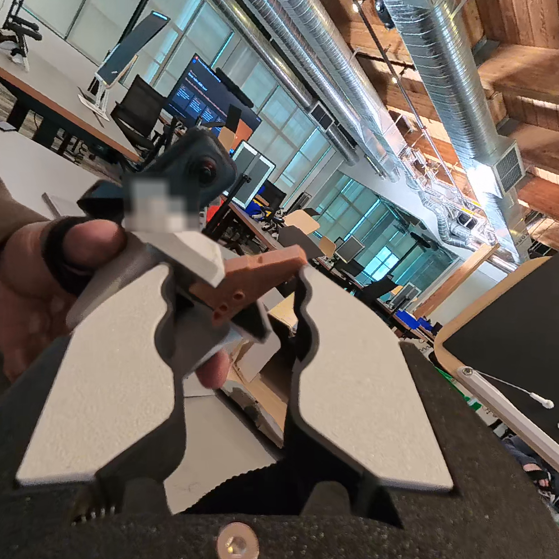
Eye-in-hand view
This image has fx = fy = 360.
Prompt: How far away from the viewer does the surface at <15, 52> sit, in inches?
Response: 59.7 inches

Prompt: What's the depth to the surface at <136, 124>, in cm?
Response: 436.7 centimeters

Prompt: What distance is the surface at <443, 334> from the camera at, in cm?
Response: 58.8 centimeters

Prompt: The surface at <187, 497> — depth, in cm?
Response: 22.6 centimeters

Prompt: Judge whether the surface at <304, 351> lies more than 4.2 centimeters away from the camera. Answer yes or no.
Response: Yes

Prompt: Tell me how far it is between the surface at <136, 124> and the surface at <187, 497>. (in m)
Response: 4.928 meters

